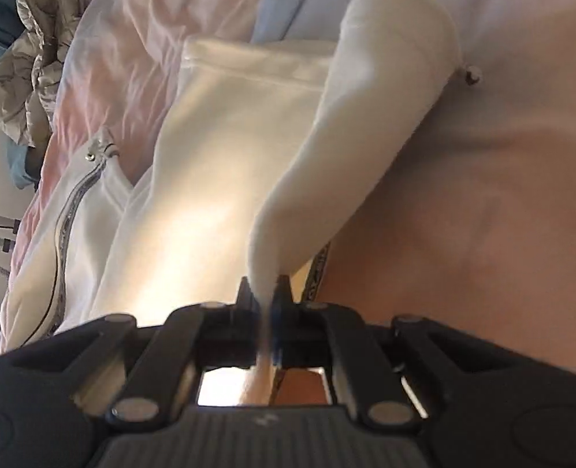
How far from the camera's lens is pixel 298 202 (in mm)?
116

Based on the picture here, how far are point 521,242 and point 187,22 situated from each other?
342 mm

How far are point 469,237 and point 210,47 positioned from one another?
0.169m

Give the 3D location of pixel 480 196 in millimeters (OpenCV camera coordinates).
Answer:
(76, -13, 158)

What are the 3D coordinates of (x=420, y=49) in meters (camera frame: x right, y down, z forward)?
(0.041, -0.055, 0.119)

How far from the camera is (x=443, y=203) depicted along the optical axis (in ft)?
0.554

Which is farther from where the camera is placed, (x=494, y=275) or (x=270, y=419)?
(x=494, y=275)

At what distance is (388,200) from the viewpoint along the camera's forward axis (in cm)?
18.7

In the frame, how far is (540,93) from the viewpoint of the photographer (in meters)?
0.142

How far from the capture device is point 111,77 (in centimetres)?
44.7

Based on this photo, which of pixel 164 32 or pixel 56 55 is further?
pixel 56 55

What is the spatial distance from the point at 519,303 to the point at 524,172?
49 millimetres

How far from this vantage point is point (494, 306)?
0.147 meters

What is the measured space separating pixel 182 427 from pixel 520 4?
197 millimetres

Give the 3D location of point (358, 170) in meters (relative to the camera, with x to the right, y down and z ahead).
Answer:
(0.020, -0.018, 0.119)

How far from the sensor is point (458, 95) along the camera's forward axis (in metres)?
0.168

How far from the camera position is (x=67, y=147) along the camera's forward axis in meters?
0.497

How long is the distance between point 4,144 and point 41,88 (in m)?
0.567

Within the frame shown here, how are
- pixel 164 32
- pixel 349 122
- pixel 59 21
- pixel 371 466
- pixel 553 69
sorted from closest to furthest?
pixel 371 466, pixel 349 122, pixel 553 69, pixel 164 32, pixel 59 21

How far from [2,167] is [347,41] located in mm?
1696

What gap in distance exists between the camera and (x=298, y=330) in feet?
0.321

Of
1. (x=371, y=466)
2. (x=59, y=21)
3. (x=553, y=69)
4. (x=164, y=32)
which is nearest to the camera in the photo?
(x=371, y=466)

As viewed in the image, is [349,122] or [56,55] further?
[56,55]
